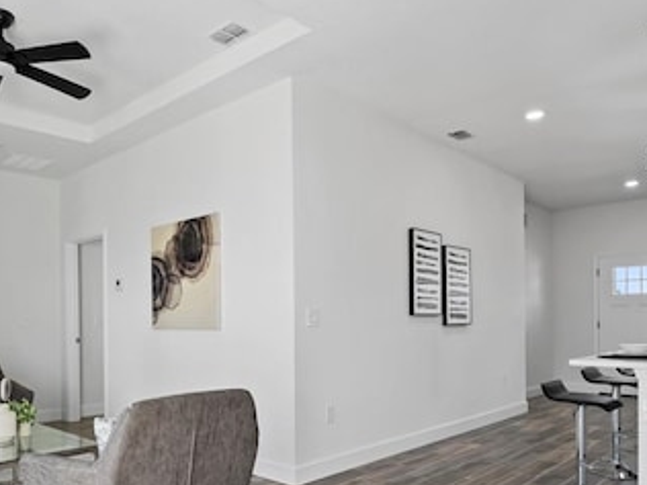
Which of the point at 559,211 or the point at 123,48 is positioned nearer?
the point at 123,48

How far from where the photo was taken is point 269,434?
3928mm

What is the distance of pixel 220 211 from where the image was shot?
4.46m

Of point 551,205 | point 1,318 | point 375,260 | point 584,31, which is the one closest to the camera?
point 584,31

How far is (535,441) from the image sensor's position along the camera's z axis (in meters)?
5.23

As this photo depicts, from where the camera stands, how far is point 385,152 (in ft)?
16.5

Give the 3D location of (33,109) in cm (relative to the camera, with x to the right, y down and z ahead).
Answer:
(-258, -116, 487)

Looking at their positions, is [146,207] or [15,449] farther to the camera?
[146,207]

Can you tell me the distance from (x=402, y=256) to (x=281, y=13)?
239 centimetres

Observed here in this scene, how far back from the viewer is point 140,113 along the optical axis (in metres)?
4.70

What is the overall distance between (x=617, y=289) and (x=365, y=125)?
581 centimetres

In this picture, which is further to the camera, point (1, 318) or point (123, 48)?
point (1, 318)

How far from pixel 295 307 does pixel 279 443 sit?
97 cm

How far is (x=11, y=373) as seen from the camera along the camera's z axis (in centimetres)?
567

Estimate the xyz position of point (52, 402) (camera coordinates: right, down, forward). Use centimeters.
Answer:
(-312, 183, 596)

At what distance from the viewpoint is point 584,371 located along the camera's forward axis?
417 centimetres

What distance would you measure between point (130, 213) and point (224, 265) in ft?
5.15

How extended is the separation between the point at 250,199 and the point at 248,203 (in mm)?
37

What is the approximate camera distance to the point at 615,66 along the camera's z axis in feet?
14.1

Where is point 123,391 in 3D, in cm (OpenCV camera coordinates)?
(-197, 148, 520)

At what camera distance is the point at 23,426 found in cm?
302

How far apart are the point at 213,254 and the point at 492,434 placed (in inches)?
127

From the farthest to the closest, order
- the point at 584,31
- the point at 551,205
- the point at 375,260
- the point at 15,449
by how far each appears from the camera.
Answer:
1. the point at 551,205
2. the point at 375,260
3. the point at 584,31
4. the point at 15,449
